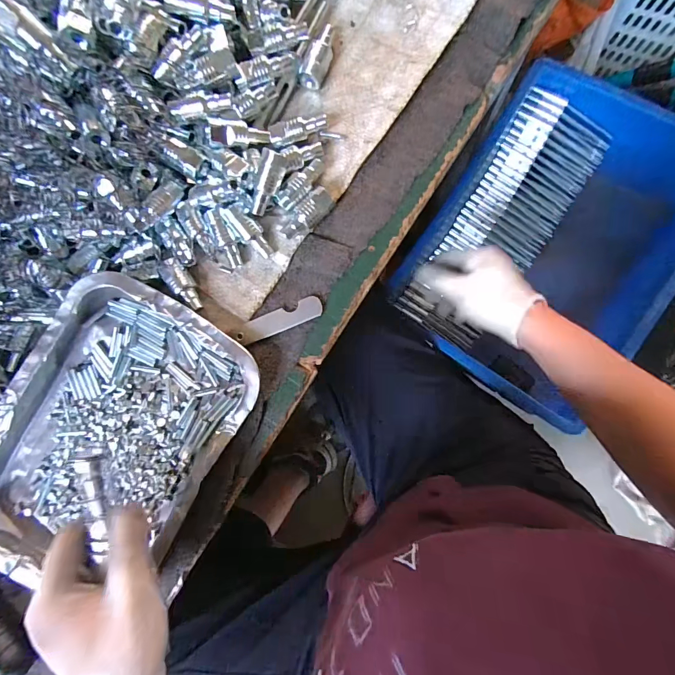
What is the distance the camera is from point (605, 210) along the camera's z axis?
0.551 metres

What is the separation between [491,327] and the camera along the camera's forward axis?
1.187 ft

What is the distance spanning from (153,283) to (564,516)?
15.82 inches

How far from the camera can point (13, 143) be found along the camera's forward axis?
27.8 cm

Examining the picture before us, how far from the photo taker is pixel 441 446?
427 millimetres

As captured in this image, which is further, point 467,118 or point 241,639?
point 241,639

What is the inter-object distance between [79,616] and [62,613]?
0.035ft

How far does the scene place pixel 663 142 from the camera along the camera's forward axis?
1.569ft

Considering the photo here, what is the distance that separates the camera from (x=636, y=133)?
49.5 cm

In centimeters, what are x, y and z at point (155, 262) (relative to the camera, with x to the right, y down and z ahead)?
(-16.2, -6.7, 33.2)

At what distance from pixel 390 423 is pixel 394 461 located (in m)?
0.049

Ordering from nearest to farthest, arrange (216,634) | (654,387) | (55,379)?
(654,387) < (55,379) < (216,634)

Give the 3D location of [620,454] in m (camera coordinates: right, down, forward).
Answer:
(0.249, 0.102, 0.326)

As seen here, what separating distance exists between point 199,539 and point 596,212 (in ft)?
2.200

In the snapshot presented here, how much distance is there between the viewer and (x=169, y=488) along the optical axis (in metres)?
0.330

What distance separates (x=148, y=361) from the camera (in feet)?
1.107

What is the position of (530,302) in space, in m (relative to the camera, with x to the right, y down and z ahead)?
(0.177, -0.032, 0.338)

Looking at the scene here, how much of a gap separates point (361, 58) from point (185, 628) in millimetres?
638

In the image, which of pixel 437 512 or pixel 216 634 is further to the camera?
pixel 216 634

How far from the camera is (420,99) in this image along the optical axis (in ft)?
1.063

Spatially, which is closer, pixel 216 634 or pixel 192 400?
pixel 192 400

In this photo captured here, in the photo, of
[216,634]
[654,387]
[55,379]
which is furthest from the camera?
[216,634]

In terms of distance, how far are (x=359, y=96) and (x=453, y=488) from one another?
38.0 centimetres
